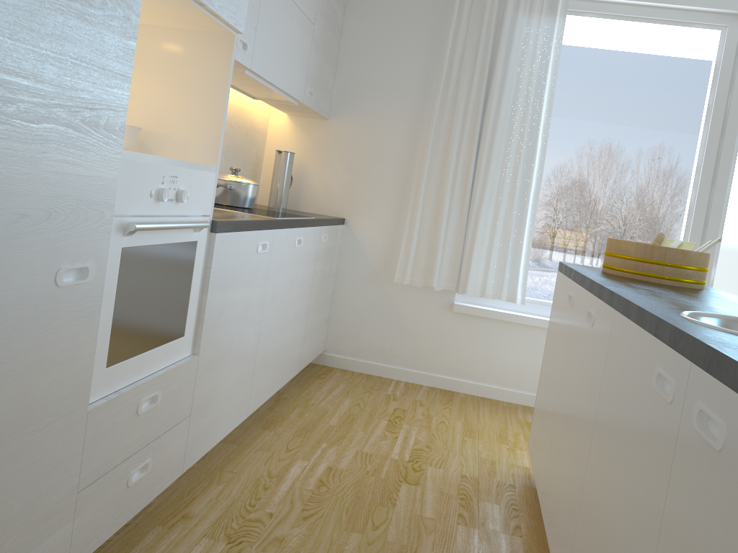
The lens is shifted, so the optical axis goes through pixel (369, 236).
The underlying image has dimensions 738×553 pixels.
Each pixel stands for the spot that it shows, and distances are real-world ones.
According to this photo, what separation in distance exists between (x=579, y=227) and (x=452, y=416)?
1.39 m

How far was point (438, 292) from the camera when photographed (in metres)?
3.95

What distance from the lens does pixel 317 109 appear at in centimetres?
373

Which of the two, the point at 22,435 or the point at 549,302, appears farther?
the point at 549,302

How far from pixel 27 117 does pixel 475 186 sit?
2.92 meters

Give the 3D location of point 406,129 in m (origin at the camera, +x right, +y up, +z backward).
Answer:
(0.23, 0.66, -3.95)

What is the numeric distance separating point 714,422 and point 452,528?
4.89 ft

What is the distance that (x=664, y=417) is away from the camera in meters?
1.14

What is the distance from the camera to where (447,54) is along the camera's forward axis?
3823 mm

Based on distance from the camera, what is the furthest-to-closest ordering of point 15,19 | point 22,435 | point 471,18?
1. point 471,18
2. point 22,435
3. point 15,19

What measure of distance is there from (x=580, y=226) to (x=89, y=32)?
3.21m

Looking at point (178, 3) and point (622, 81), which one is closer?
point (178, 3)

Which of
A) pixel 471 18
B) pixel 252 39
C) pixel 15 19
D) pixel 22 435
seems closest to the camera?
pixel 15 19

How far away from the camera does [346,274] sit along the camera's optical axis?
4045 millimetres

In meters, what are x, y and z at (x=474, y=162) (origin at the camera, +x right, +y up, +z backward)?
(0.63, 0.44, -3.80)

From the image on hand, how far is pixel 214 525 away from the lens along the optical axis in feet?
6.62

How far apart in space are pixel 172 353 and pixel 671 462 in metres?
1.40

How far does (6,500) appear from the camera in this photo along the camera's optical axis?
49.6 inches

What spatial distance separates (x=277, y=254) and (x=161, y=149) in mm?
819

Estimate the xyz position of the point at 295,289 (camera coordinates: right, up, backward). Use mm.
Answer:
(-360, -260, -3141)

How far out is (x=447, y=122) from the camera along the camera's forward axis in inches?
152

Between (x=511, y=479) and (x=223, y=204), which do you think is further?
(x=223, y=204)

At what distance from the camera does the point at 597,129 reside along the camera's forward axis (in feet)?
12.6
